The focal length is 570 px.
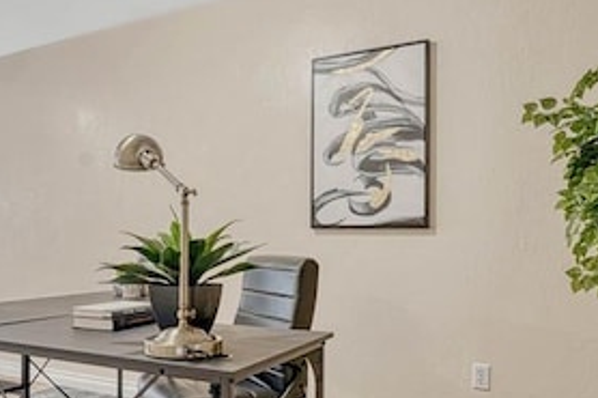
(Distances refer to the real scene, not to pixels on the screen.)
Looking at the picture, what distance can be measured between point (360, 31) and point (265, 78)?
0.57 meters

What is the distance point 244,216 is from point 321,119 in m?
0.70

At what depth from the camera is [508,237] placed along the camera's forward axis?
269cm

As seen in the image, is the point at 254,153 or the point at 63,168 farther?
the point at 63,168

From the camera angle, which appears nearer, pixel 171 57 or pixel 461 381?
pixel 461 381

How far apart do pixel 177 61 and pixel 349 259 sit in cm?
166

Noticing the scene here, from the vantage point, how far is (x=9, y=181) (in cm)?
418

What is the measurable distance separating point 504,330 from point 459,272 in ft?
1.06

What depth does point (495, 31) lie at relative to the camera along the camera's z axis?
279cm

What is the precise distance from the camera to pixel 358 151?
2.99 m

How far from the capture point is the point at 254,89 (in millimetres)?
3307

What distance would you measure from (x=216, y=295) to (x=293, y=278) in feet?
2.61

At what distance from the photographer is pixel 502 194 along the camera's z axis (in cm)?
271

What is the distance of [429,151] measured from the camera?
9.37 ft

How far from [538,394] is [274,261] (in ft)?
4.34

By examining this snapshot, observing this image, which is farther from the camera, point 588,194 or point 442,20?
point 442,20

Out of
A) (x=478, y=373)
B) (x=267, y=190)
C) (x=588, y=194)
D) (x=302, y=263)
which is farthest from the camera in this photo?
(x=267, y=190)

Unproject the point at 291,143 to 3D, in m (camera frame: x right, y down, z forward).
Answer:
(-0.06, -0.30, 3.18)

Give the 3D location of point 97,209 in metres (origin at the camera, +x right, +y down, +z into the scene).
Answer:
(-1.40, 0.08, 3.80)

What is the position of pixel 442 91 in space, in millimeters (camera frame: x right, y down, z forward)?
(660, -498, 2867)

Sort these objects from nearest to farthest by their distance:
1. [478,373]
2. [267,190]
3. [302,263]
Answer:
1. [302,263]
2. [478,373]
3. [267,190]

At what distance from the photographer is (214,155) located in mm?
3405

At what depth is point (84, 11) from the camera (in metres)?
3.56
